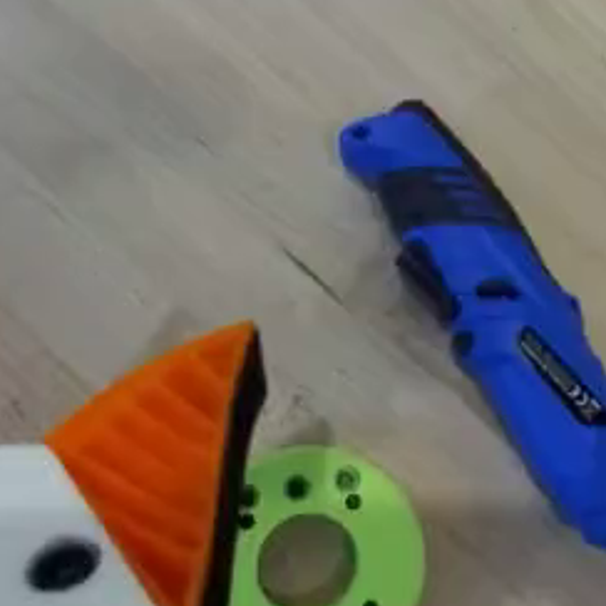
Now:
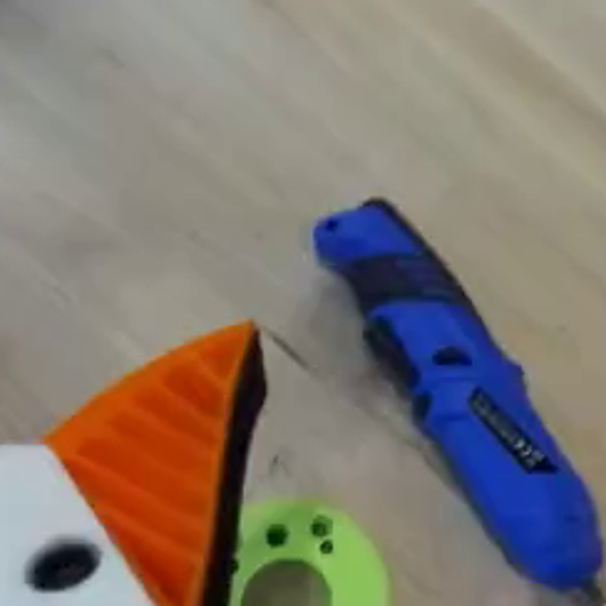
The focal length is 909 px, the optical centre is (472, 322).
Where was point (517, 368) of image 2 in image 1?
[573, 302]
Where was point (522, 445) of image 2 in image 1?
[578, 393]
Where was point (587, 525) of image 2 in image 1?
out of view
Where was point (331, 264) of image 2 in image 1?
[360, 177]
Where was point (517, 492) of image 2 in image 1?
[572, 448]
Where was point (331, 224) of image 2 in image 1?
[360, 131]
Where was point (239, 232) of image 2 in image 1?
[254, 136]
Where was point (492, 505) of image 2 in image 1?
[541, 459]
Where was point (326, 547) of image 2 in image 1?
[352, 502]
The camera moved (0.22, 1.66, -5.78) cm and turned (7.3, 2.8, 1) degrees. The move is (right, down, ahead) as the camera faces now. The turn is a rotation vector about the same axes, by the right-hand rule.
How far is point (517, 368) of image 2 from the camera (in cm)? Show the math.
Same point in image 1: (573, 302)
Lens distortion: small
With the camera's turn undone = (573, 302) rotated by (-7.3, -2.8, -1) degrees = (529, 417)
Parallax in y = 417 - 368 = 49 px
Pixels from centre = 417 - 322 = 95 px
Depth = (focal length * move down - pixels from centre * move ahead) / parallax = (909 * 1.66 - 95 * (-5.78)) / 49 = (1508.94 - (-549.1)) / 49 = 2058.04 / 49 = 42.0 cm
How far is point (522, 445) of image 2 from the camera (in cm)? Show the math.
Same point in image 1: (578, 393)
Lens distortion: small
With the camera's turn undone = (578, 393) rotated by (-7.3, -2.8, -1) degrees = (537, 509)
Parallax in y = 509 - 445 = 64 px
Pixels from centre = 509 - 322 = 187 px
Depth = (focal length * move down - pixels from centre * move ahead) / parallax = (909 * 1.66 - 187 * (-5.78)) / 64 = (1508.94 - (-1080.86)) / 64 = 2589.8 / 64 = 40.5 cm
